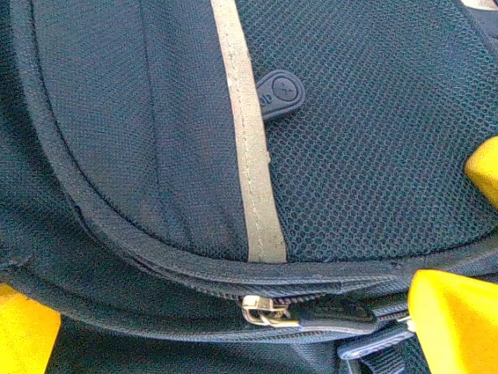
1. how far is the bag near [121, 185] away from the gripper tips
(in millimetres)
41
